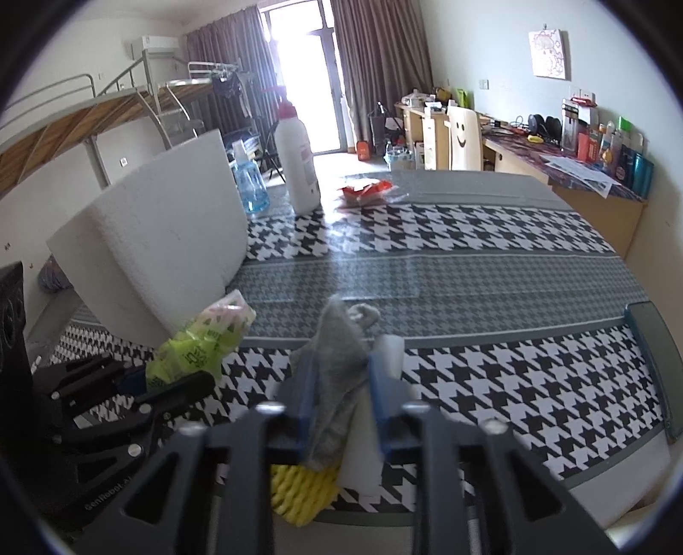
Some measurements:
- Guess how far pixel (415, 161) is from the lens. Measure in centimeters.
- 223.9 centimeters
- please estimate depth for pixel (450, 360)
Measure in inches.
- 6.8 inches
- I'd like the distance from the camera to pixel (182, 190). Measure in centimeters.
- 18.6 centimeters
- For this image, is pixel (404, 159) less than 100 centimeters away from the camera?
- no
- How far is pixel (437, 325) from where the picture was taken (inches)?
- 7.7 inches
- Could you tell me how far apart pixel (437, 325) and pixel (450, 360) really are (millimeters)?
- 33 millimeters
